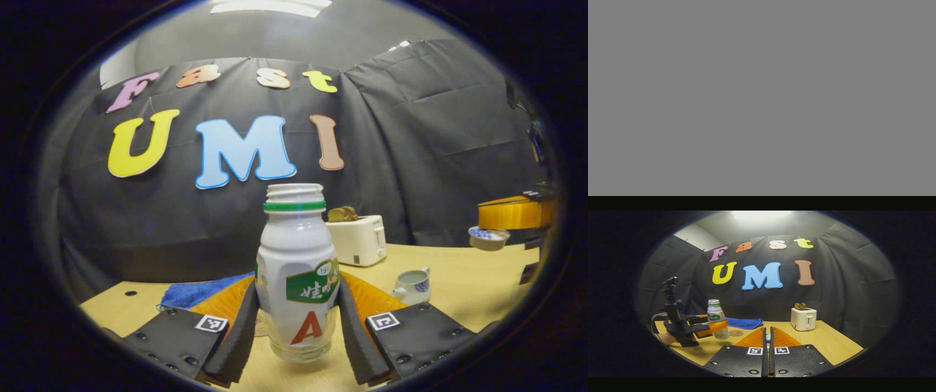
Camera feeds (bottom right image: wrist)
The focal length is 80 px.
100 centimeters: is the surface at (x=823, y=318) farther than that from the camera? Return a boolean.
false
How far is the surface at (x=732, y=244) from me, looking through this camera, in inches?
about 29.3 inches
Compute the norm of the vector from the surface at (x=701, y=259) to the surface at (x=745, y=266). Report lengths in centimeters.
about 72.0 centimeters
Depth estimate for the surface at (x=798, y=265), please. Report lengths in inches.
about 24.4 inches
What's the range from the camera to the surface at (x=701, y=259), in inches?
about 28.1 inches
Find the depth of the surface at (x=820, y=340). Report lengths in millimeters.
about 271 millimeters
